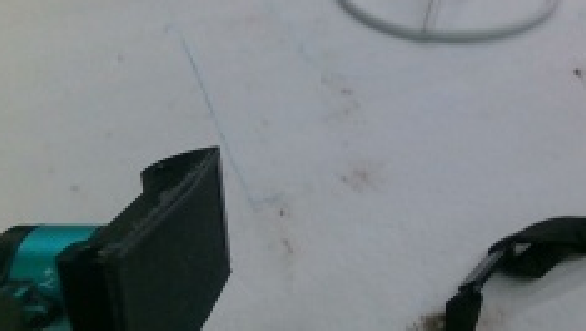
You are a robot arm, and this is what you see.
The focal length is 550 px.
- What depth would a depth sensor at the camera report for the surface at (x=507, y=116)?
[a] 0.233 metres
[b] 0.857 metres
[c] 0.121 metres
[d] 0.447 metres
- [a] 0.233 metres
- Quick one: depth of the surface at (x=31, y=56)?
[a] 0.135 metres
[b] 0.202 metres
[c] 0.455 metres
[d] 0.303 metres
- [d] 0.303 metres
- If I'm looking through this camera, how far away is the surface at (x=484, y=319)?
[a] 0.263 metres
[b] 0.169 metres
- [b] 0.169 metres
